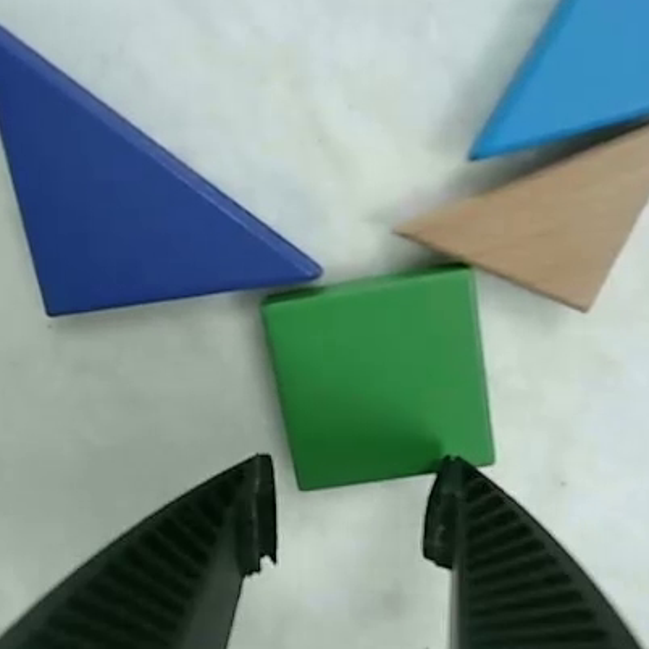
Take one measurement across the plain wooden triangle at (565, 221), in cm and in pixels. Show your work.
Actual span ≈ 2.2 cm
Edge pixels: (543, 167), (595, 296)
Span in the image = sqrt((595 - 543)^2 + (296 - 167)^2) = 139 px
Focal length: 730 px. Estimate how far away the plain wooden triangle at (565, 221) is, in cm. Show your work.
Depth = focal length * actual span / span in the image = 730 * 2.2 / 139 = 11.6 cm
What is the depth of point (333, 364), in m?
0.122
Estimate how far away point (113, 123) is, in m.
0.114
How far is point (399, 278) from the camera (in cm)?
11.8
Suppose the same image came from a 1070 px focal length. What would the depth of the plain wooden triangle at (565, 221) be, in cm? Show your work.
Depth = focal length * actual span / span in the image = 1070 * 2.2 / 139 = 16.9 cm
